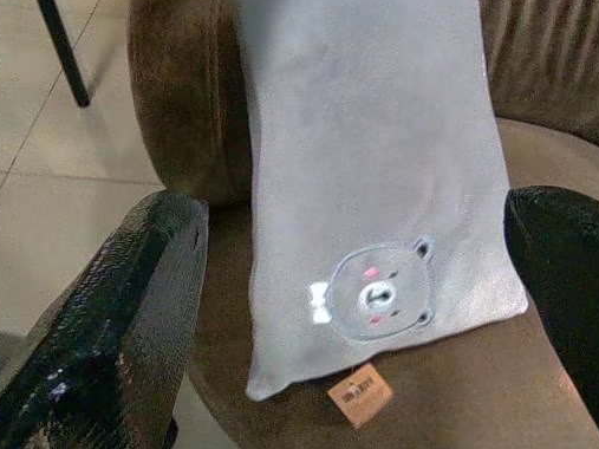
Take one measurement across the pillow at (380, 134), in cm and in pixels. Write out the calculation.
Actual size ≈ 19.3 cm
Opposite edges: (252, 145), (495, 126)
Apparent size = √((495 - 252)² + (145 - 126)²) = 244 px
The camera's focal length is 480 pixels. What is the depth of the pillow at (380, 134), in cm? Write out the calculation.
Distance = focal length · actual size / apparent size = 480 · 19.3 / 244 = 38.0 cm
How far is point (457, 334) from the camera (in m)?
0.44
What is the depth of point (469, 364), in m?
0.42
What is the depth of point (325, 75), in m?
0.34
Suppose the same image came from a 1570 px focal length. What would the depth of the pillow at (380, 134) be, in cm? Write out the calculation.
Distance = focal length · actual size / apparent size = 1570 · 19.3 / 244 = 124.2 cm
